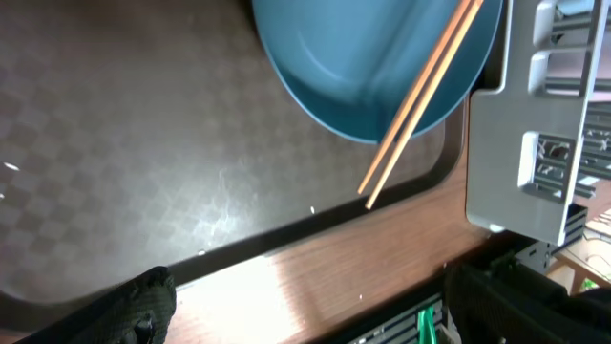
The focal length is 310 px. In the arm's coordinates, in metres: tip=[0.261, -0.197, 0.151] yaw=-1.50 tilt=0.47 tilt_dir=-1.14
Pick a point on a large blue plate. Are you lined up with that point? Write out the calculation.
Large blue plate: at (348, 47)
Where the gripper would land: (215, 161)
Gap right in the picture ~ 0.109 m
Gap up in the picture ~ 0.083 m
Picture right, in the arm's axes = (cos(yaw), sin(yaw)) = (cos(-1.50), sin(-1.50)) = (0.071, -0.997)
Picture up, in the arm's axes = (-sin(yaw), cos(yaw)) = (0.997, 0.071)
Move = gap right * picture right + gap up * picture up = 0.109 * (0.071, -0.997) + 0.083 * (0.997, 0.071) = (0.090, -0.103) m
Target = tip + move = (0.261, -0.197) + (0.090, -0.103) = (0.351, -0.300) m
Length of the move = sqrt(0.090**2 + (-0.103)**2) = 0.137 m
Lined up (within 0.02 m)? 0.137 >= 0.02, so no
